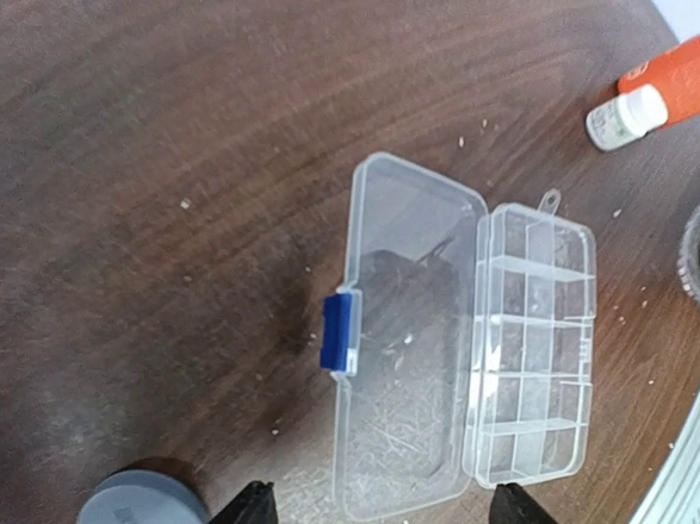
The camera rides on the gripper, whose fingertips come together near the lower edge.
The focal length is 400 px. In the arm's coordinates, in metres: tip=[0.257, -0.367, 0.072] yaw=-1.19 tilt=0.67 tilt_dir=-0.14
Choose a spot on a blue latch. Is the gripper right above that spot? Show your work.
Blue latch: pixel (336, 310)
Going straight down, the gripper lands at: (327, 452)
Error right in the picture ≈ -0.004 m
Error up in the picture ≈ 0.053 m
Picture right, in the arm's axes = (cos(yaw), sin(yaw)) = (cos(-1.19), sin(-1.19)) = (0.372, -0.928)
Picture up, in the arm's axes = (-sin(yaw), cos(yaw)) = (0.928, 0.372)
Move = error right * picture right + error up * picture up = -0.004 * (0.372, -0.928) + 0.053 * (0.928, 0.372) = (0.048, 0.023) m
Target = tip + move = (0.257, -0.367) + (0.048, 0.023) = (0.305, -0.344) m
Distance to move = sqrt(0.048^2 + 0.023^2) = 0.053 m
Lined up (within 0.02 m)? 0.053 >= 0.02, so no
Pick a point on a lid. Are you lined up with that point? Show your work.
Lid: pixel (458, 318)
Going straight down, the gripper lands at: (327, 452)
Error right in the picture ≈ 0.058 m
Error up in the picture ≈ 0.056 m
Picture right, in the arm's axes = (cos(yaw), sin(yaw)) = (cos(-1.19), sin(-1.19)) = (0.372, -0.928)
Picture up, in the arm's axes = (-sin(yaw), cos(yaw)) = (0.928, 0.372)
Move = error right * picture right + error up * picture up = 0.058 * (0.372, -0.928) + 0.056 * (0.928, 0.372) = (0.074, -0.033) m
Target = tip + move = (0.257, -0.367) + (0.074, -0.033) = (0.331, -0.400) m
Distance to move = sqrt(0.074^2 + (-0.033)^2) = 0.081 m
Lined up (within 0.02 m)? 0.081 >= 0.02, so no
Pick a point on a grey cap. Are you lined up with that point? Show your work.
Grey cap: pixel (140, 517)
Going straight down, the gripper lands at: (327, 452)
Error right in the picture ≈ -0.071 m
Error up in the picture ≈ -0.020 m
Picture right, in the arm's axes = (cos(yaw), sin(yaw)) = (cos(-1.19), sin(-1.19)) = (0.372, -0.928)
Picture up, in the arm's axes = (-sin(yaw), cos(yaw)) = (0.928, 0.372)
Move = error right * picture right + error up * picture up = -0.071 * (0.372, -0.928) + (-0.020) * (0.928, 0.372) = (-0.045, 0.058) m
Target = tip + move = (0.257, -0.367) + (-0.045, 0.058) = (0.212, -0.309) m
Distance to move = sqrt((-0.045)^2 + 0.058^2) = 0.073 m
Lined up (within 0.02 m)? 0.073 >= 0.02, so no
